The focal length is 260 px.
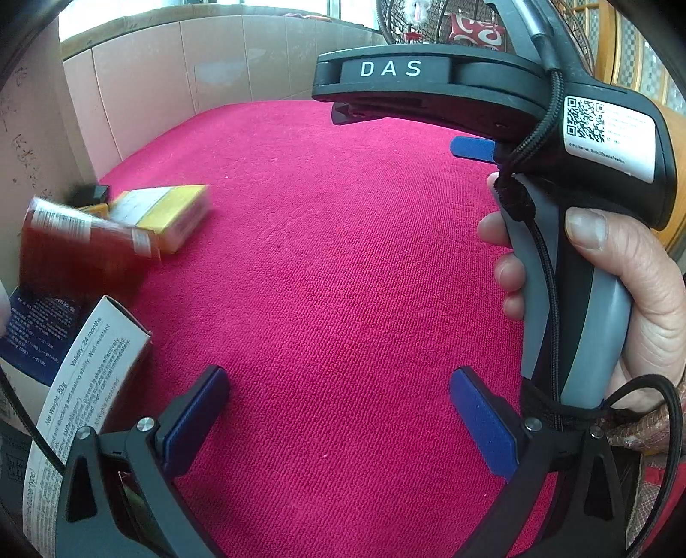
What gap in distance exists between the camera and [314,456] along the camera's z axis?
91 mm

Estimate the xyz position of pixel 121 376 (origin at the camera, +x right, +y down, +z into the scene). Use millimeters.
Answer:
(-95, 37, 81)

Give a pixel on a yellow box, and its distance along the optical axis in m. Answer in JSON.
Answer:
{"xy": [166, 214], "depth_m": 0.147}

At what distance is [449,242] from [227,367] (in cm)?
15.5

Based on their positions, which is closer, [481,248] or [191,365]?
[191,365]

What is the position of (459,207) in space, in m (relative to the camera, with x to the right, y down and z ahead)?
(0.099, -0.069, 0.193)

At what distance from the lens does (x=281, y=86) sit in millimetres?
611

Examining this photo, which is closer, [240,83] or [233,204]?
[233,204]

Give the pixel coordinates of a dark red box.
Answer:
(82, 244)

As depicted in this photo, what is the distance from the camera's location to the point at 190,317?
129 mm

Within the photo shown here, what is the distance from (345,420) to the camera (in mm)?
101

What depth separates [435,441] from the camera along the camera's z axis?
94 mm

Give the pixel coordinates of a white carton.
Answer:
(86, 386)

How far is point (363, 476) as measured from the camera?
86 mm

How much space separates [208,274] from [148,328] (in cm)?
5.1

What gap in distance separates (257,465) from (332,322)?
0.250ft

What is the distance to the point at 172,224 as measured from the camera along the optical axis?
0.145 meters

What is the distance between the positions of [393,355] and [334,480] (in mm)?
62

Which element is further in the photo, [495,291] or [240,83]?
[240,83]

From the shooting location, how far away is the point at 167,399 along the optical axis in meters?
0.102

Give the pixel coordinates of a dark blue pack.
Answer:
(34, 335)
